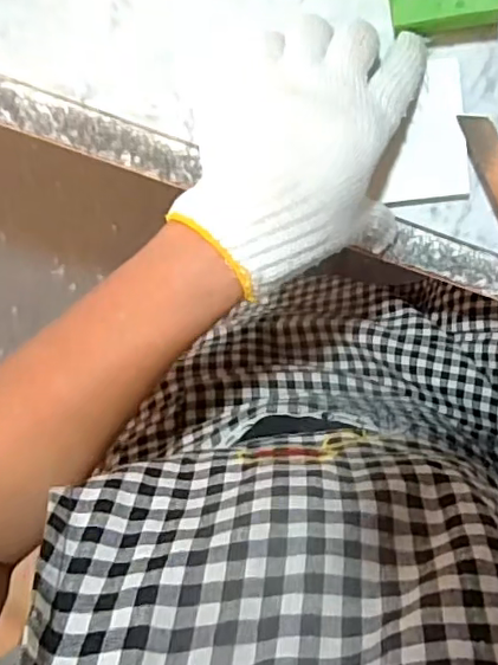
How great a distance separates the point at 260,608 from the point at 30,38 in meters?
0.34

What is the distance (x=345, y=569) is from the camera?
0.674 ft

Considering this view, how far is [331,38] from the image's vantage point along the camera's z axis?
32.3cm

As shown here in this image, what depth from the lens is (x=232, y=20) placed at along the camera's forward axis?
0.38 meters

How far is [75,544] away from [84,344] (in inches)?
4.26

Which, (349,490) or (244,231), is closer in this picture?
(349,490)

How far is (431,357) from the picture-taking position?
0.47 m

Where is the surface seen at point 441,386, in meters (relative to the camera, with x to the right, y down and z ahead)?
(0.138, 0.038, 0.457)

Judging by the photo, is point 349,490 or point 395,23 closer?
point 349,490

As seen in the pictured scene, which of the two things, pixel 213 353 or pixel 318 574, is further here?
pixel 213 353

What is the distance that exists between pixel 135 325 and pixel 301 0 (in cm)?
21.2

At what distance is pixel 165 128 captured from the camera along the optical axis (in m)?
0.40

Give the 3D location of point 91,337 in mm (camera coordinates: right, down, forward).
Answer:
(-67, 2, 305)

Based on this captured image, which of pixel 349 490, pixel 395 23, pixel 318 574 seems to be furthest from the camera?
pixel 395 23

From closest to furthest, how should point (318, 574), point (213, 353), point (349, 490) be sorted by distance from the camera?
1. point (318, 574)
2. point (349, 490)
3. point (213, 353)

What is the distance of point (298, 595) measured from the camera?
7.77 inches

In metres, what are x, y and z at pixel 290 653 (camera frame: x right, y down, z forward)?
(0.012, 0.088, 0.184)

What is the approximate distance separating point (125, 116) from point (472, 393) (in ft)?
0.94

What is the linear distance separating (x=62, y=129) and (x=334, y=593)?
32.2 centimetres

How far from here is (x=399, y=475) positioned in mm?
246

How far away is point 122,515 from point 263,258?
0.12m

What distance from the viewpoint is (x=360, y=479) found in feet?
0.80

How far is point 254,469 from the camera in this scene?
0.825 feet
